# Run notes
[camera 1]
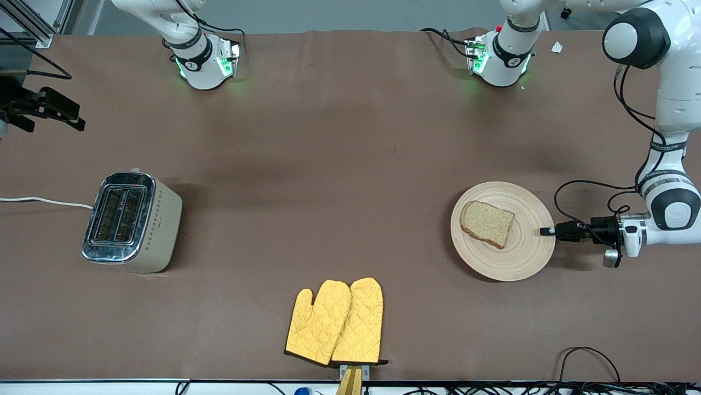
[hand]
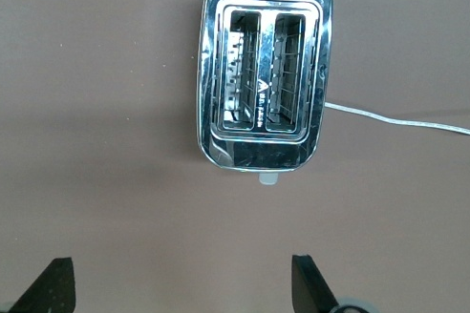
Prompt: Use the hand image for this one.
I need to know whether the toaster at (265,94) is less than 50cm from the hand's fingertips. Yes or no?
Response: Yes.

